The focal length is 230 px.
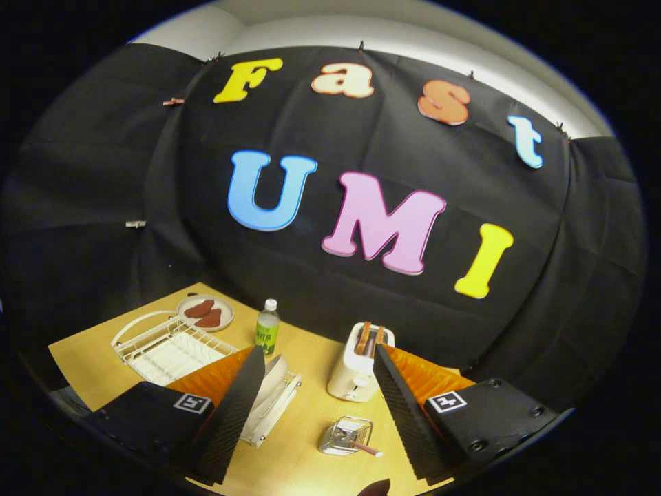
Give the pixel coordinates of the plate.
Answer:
[273,377]

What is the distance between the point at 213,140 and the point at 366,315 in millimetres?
1027

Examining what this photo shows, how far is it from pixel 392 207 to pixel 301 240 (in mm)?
330

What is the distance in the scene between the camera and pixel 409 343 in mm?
754

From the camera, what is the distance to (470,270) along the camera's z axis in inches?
26.91

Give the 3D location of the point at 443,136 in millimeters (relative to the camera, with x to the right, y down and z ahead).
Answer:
(399, -454, 633)

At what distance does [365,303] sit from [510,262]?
59.1 centimetres

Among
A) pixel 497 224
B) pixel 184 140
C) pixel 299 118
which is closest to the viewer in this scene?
pixel 497 224

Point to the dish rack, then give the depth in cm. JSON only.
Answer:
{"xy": [173, 348], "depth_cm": 44.8}

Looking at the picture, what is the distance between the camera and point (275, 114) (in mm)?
714

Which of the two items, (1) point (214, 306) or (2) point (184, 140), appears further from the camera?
(2) point (184, 140)

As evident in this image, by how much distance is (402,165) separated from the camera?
26.65 inches

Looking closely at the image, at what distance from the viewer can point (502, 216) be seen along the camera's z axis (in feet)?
2.079

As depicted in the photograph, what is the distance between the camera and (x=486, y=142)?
0.597m

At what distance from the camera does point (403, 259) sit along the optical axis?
71.4 centimetres

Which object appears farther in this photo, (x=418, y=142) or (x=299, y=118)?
(x=299, y=118)

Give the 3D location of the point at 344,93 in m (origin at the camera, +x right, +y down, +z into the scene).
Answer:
(0.060, -0.683, 0.669)

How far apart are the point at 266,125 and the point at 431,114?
0.621 metres

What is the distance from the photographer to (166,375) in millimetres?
348
